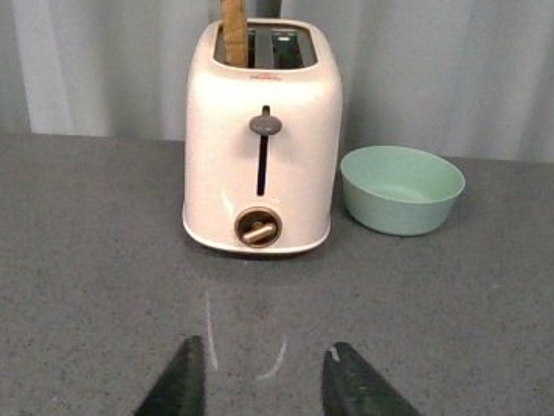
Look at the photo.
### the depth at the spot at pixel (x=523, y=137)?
79.1 centimetres

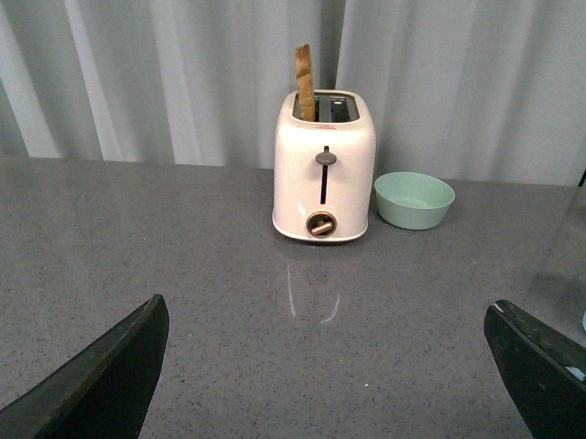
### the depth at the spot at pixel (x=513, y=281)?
50.1 centimetres

